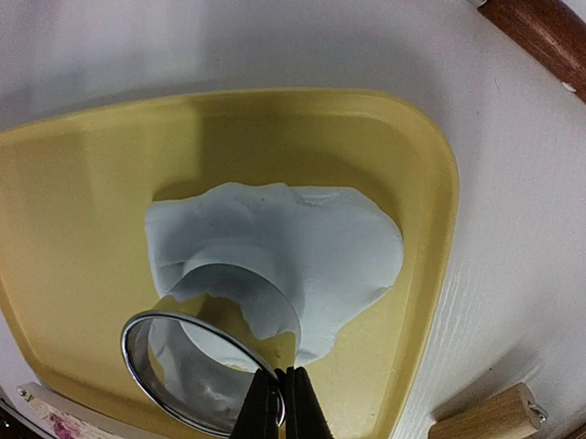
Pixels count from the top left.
**Give the depth of the surface at (471, 343) relative to the camera. Give it in cm. A rough figure will do. Say it as you would aloud.**
Thirteen centimetres.

**Please report the distance between the lens and the surface at (468, 62). Give it in cm. A rough figure will do. Say it as you would aloud.**
Nine centimetres.

**What's the depth of the surface at (461, 205) in this frame? Give it in cm. A rough figure will do. Say it as you would aloud.**
Eleven centimetres.

